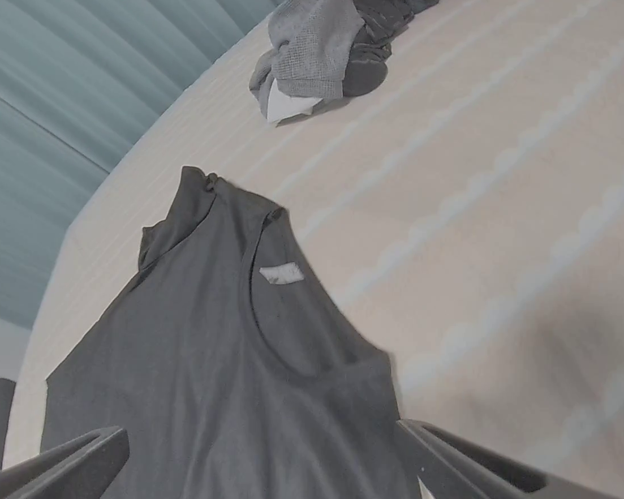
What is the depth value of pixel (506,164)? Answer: 201 millimeters
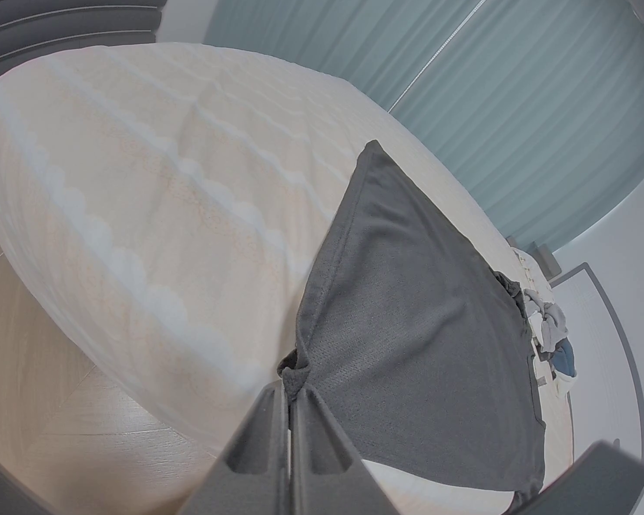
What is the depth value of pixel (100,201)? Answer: 86 millimeters
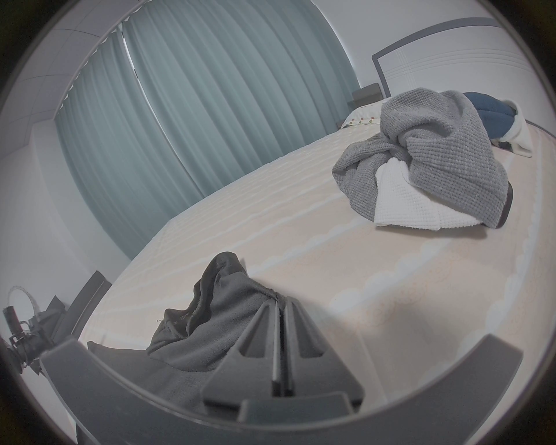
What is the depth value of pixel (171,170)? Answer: 1152 millimeters
